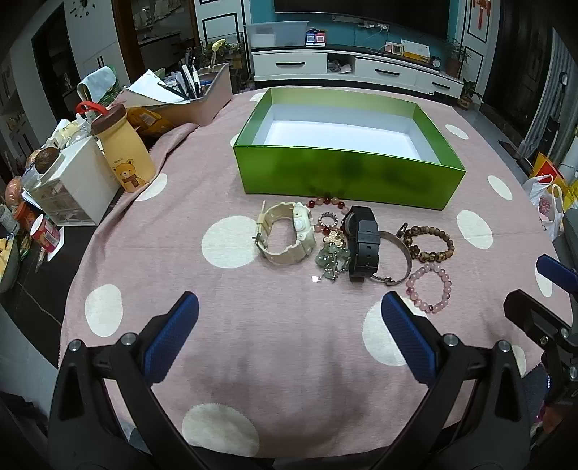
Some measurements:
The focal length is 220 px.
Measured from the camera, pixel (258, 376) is 158 millimeters away.
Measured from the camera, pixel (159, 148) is 349 millimeters away.
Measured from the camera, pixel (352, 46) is 1468 millimeters away.
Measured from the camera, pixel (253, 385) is 153 millimeters away.
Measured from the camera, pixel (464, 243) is 223 millimeters away.
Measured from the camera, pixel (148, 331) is 68 millimeters away.
